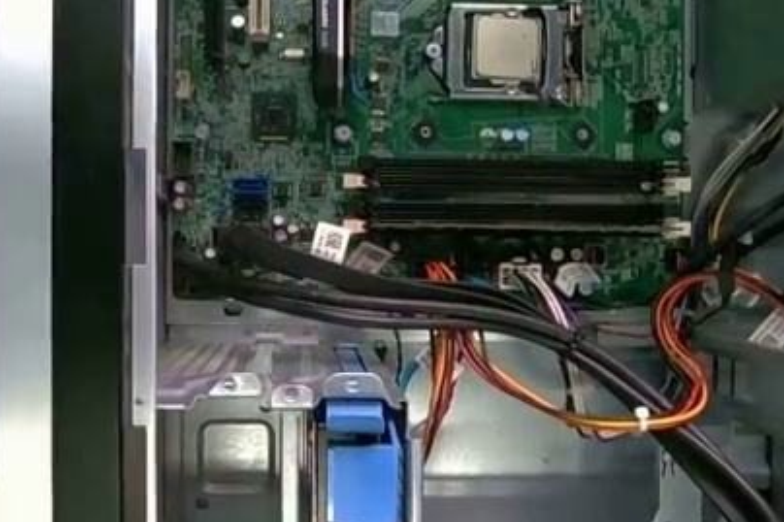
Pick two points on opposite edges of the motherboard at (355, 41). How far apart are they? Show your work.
Actual size: about 24.6 cm
Edge pixels: (169, 40), (685, 45)
Size in pixels = sqrt((685 - 169)^2 + (45 - 40)^2) = 516 px
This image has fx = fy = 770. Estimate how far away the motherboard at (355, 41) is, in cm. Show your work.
Depth = focal length * actual size / size in pixels = 770 * 24.6 / 516 = 36.7 cm
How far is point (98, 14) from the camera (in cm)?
20.3
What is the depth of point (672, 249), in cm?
36.3
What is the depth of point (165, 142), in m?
0.354
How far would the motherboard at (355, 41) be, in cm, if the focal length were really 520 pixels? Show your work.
Depth = focal length * actual size / size in pixels = 520 * 24.6 / 516 = 24.8 cm
